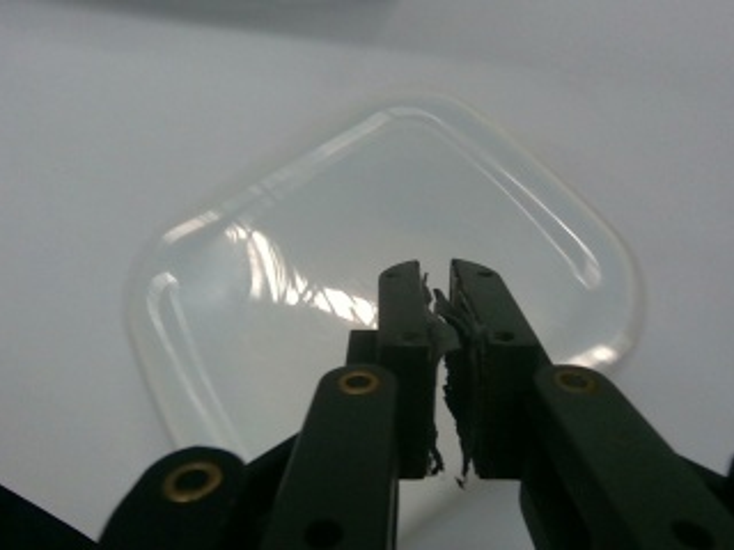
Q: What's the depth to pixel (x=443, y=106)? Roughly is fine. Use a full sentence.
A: Looking through the camera, pixel (x=443, y=106) is about 25 cm away.
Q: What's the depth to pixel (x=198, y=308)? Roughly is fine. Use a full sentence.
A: Looking through the camera, pixel (x=198, y=308) is about 22 cm away.
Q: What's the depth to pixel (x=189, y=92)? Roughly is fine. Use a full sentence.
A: Looking through the camera, pixel (x=189, y=92) is about 29 cm away.
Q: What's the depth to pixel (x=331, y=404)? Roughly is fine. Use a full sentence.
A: Looking through the camera, pixel (x=331, y=404) is about 7 cm away.
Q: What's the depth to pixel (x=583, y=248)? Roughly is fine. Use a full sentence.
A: Looking through the camera, pixel (x=583, y=248) is about 20 cm away.
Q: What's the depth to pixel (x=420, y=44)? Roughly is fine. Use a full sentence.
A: Looking through the camera, pixel (x=420, y=44) is about 27 cm away.
